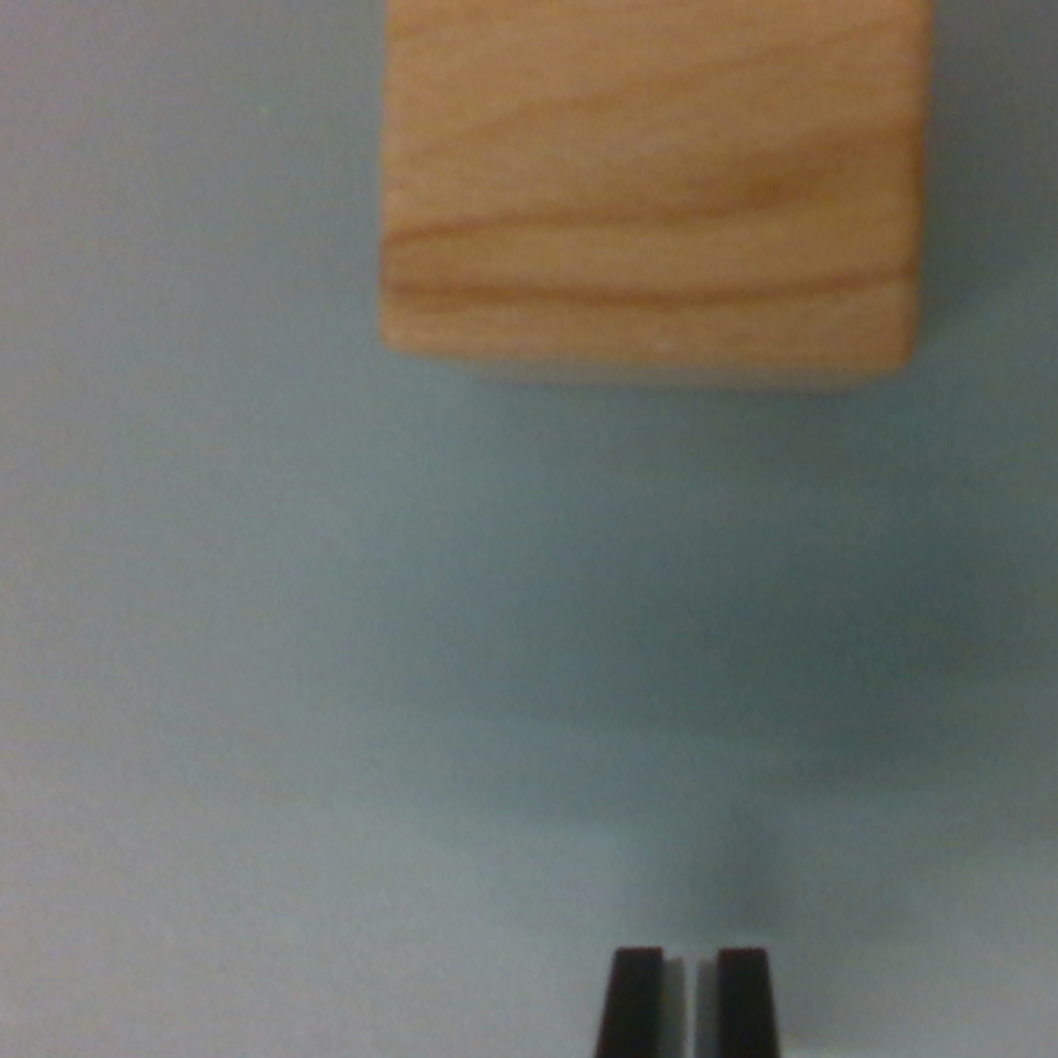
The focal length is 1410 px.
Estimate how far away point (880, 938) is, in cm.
16.3
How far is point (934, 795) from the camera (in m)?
0.162
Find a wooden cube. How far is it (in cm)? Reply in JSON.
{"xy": [654, 163], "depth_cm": 11.4}
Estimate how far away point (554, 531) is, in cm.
16.0
